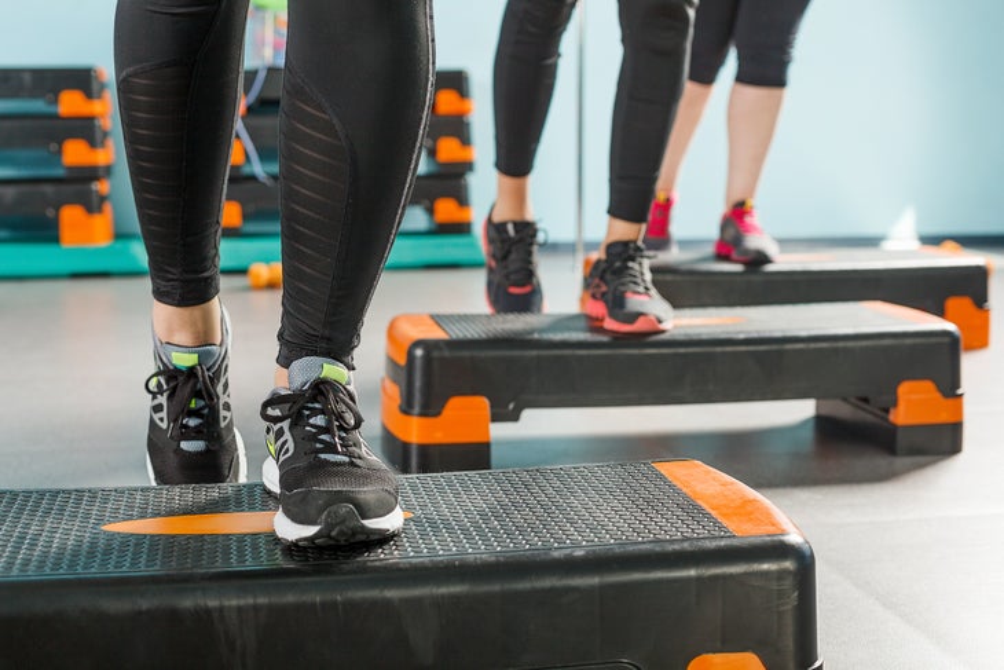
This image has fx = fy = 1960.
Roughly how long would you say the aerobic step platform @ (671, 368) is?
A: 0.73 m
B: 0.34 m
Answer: A
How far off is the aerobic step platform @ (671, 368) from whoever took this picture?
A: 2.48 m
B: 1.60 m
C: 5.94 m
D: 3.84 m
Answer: A
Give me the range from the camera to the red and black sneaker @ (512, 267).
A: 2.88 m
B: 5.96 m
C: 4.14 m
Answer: A
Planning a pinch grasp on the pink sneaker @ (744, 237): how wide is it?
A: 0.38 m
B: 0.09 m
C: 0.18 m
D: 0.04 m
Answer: B
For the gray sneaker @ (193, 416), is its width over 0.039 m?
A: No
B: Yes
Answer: B
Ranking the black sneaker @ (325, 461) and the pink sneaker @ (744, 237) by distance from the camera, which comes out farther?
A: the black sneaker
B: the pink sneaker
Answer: B
